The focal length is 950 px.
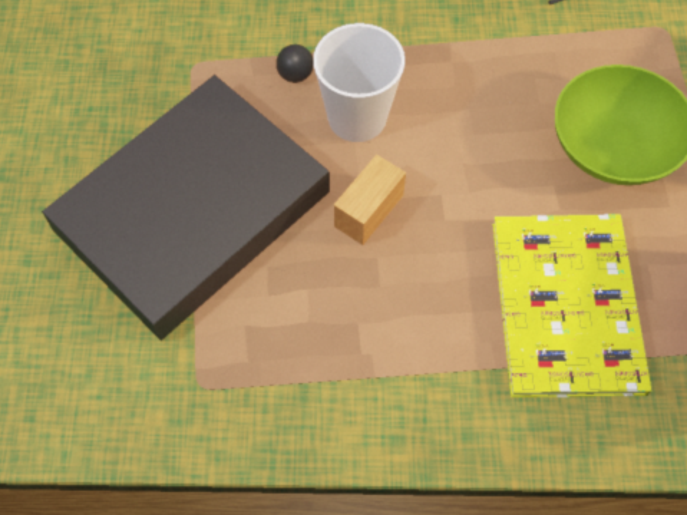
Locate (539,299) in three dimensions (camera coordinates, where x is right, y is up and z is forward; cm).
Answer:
(19.1, -4.0, 93.9)

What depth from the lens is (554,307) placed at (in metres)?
0.935

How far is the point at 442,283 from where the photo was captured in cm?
96.3

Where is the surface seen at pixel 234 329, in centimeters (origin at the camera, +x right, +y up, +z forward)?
(-10.8, -7.1, 94.0)

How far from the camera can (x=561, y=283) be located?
94.7cm

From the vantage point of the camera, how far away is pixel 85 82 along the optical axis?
1071 millimetres

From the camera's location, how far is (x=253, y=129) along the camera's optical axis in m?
0.989

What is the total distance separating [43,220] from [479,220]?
460 mm

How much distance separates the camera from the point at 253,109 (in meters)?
1.000

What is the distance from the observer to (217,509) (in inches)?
57.91

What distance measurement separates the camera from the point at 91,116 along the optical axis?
1.051 meters
